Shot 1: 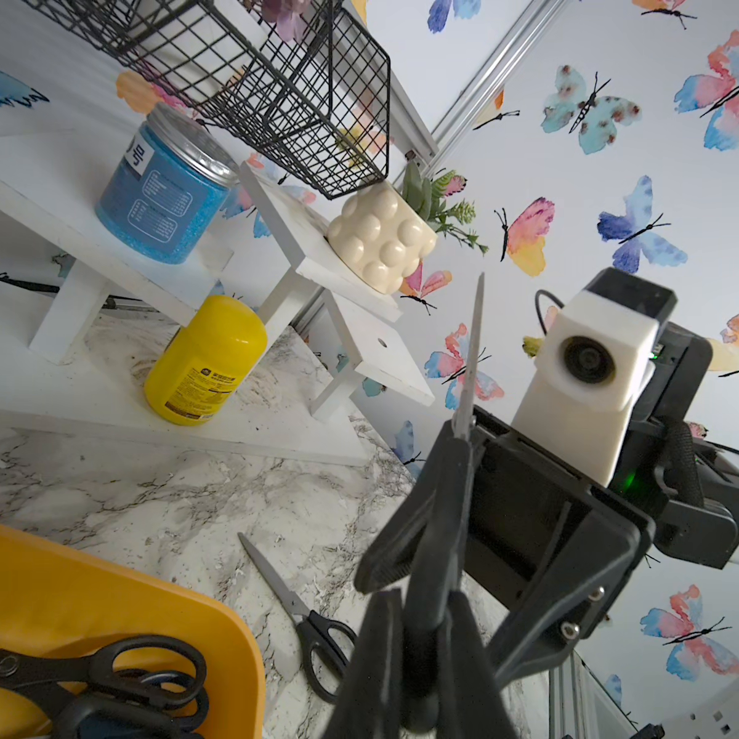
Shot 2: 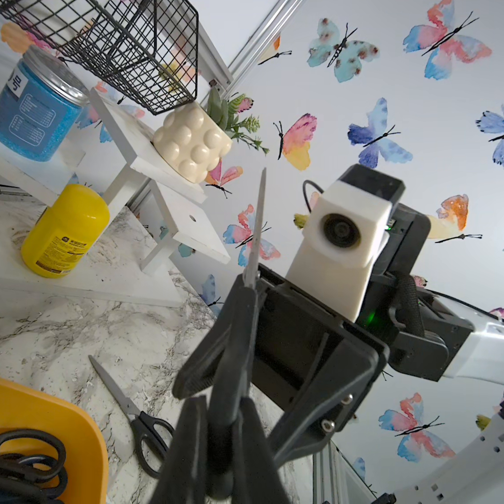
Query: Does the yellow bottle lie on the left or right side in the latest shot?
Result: left
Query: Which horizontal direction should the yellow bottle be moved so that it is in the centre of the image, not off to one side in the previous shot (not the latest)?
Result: right
